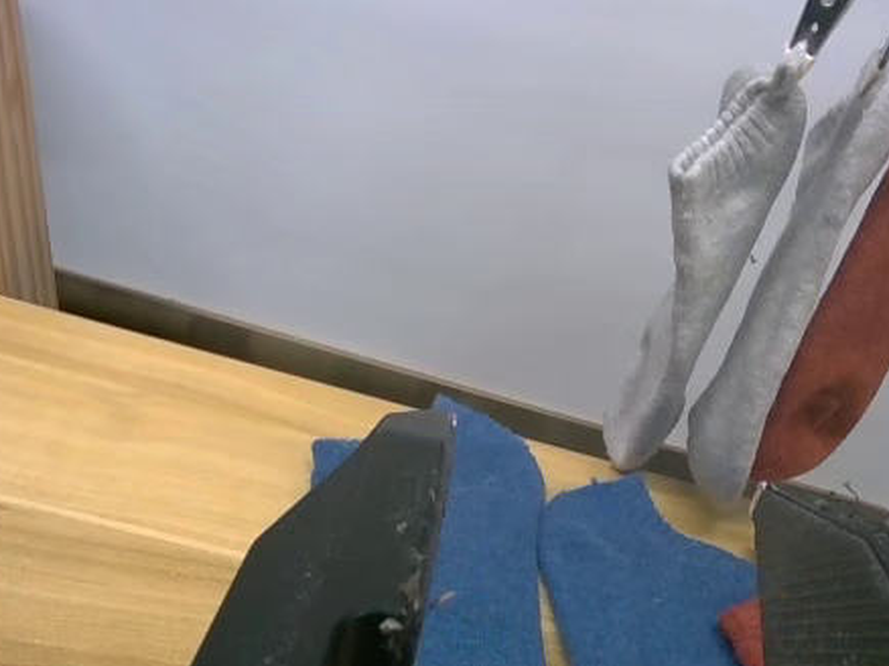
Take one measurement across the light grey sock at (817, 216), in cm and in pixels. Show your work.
Physical span ≈ 17.4 cm
Endpoints: (700, 485), (881, 72)
Span in pixels = √((881 − 700)² + (485 − 72)²) = 451 px
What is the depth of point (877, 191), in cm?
29.8
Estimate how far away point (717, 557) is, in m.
0.334
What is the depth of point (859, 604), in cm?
7.6
